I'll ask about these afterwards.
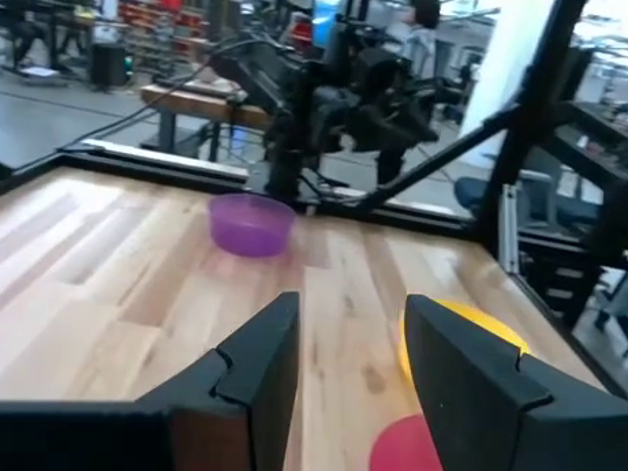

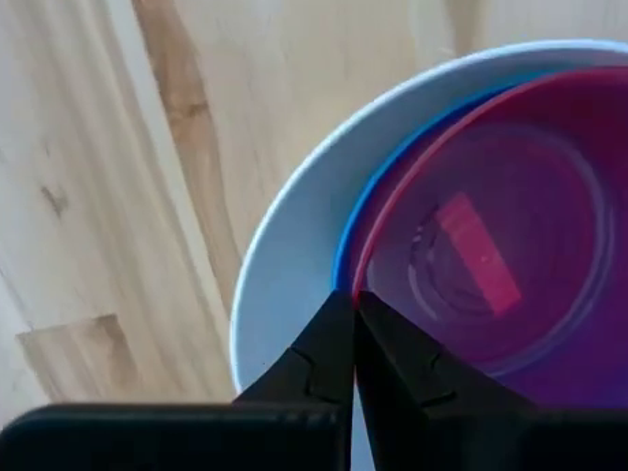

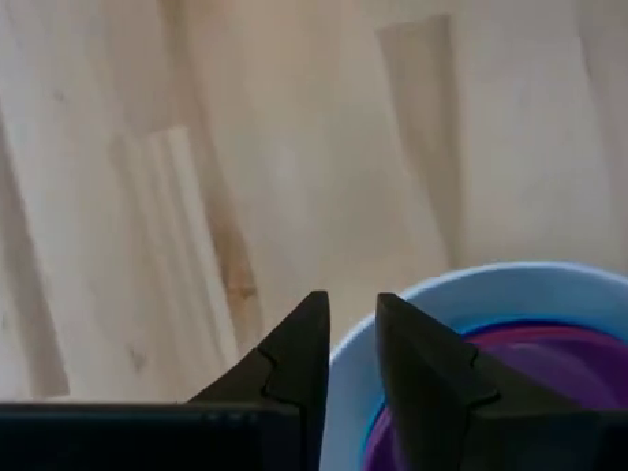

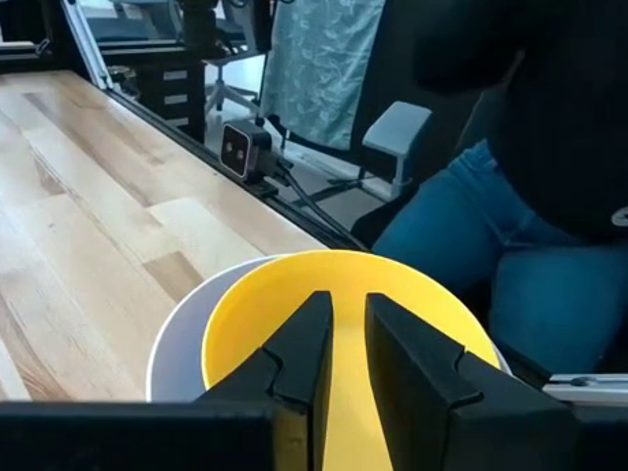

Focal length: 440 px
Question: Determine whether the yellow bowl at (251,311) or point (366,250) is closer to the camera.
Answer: Of the two, the yellow bowl at (251,311) and point (366,250), the one nearest the camera is the yellow bowl at (251,311).

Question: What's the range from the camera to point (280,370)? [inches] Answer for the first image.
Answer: The estimated depth of point (280,370) from the camera is 3 in.

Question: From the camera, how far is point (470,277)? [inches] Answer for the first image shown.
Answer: From the lens, point (470,277) is about 26 in away.

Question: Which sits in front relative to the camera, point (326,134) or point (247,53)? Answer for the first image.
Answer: Between point (326,134) and point (247,53), the lens is nearest to point (326,134).

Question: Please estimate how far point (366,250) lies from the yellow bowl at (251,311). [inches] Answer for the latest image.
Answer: The vector from point (366,250) to the yellow bowl at (251,311) has a length of 8 in.

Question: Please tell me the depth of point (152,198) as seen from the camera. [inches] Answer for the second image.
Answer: The camera's distance to point (152,198) comes out to 7 in.

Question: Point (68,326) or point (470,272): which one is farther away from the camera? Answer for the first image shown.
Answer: As for point (68,326) and point (470,272), the farther away is point (470,272).

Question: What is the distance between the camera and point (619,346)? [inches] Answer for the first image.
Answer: The z-distance from the camera to point (619,346) is 103 in.

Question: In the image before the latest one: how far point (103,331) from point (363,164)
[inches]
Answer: A straight line from point (103,331) to point (363,164) would be 6 in long.

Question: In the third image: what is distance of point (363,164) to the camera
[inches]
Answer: The camera is separated from point (363,164) by 8 in.

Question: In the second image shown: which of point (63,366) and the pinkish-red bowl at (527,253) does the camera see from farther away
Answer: From the camera's viewpoint, the farther of point (63,366) and the pinkish-red bowl at (527,253) is point (63,366).

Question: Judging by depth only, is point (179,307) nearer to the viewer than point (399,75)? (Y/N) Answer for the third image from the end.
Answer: N

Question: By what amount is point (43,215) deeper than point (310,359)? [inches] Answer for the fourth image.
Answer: Along the optical axis, point (43,215) is offset behind point (310,359) by 12 in.

